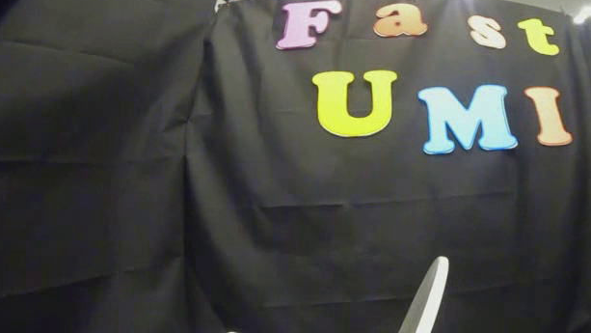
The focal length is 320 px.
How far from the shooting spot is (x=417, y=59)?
1.262m

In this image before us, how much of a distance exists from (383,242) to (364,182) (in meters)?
0.260

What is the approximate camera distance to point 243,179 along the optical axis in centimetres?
118.0

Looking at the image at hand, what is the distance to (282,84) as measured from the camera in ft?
4.257

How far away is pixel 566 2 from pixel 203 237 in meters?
3.508

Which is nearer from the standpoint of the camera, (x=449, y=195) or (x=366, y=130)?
(x=449, y=195)

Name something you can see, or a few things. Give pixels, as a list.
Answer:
- thin white toilet lid [423, 305]

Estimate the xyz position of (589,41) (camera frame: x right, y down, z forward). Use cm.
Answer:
(136.7, -86.5, 98.3)

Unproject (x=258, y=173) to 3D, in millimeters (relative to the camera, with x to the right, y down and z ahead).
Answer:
(-139, 25, 1188)

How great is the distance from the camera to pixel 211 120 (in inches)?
49.44

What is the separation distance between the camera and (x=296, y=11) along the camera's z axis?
1.466m

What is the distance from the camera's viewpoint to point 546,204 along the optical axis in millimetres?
928

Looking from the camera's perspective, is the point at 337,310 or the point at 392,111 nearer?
the point at 337,310

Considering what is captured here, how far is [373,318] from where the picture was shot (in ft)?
3.237

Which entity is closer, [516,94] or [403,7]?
[516,94]

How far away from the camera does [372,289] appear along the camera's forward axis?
1018 mm

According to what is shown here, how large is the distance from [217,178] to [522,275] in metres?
1.238

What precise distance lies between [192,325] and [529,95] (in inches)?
67.57
